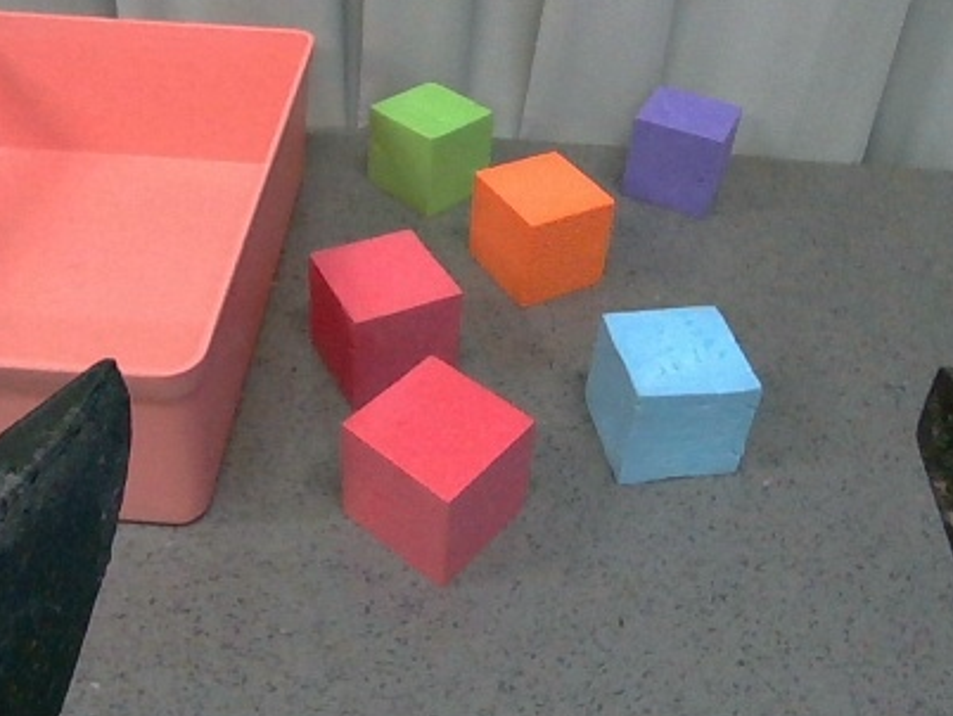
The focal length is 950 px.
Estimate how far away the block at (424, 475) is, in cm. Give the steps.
Actual size: about 7.9 cm
Opposite edges: (377, 535), (491, 392)
Size in pixels = sqrt((491 - 377)^2 + (535 - 392)^2) = 183 px
Distance from the camera = focal length * actual size / size in pixels = 950 * 7.9 / 183 = 41.0 cm
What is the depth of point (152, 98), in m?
0.65
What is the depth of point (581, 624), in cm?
38.9
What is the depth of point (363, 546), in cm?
41.4
